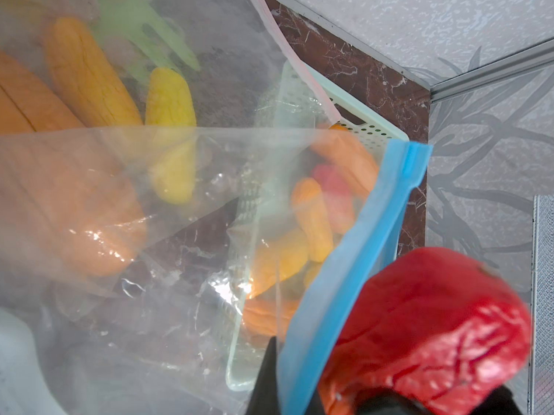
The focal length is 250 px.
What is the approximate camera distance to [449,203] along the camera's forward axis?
0.611 metres

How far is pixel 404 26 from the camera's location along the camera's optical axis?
45.2 cm

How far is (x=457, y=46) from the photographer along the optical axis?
493 mm

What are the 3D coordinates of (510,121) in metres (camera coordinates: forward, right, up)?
(0.518, 0.507, 0.175)

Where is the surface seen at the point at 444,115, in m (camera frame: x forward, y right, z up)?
(0.631, 0.438, 0.224)

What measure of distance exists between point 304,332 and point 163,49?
0.318 metres

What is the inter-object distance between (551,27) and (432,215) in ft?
1.306

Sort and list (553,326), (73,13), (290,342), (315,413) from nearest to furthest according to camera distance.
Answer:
(315,413) < (290,342) < (73,13) < (553,326)

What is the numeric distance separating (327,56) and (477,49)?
0.345m

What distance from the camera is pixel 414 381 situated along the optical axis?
7.2 cm

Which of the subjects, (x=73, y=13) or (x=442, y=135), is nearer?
(x=73, y=13)

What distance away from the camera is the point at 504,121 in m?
0.525

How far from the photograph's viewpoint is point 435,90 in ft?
2.054

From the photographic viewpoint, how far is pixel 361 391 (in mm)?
78

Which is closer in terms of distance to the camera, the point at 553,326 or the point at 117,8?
the point at 117,8

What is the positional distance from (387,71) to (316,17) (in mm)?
187

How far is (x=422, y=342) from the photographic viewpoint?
72 mm

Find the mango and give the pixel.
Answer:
[431,325]
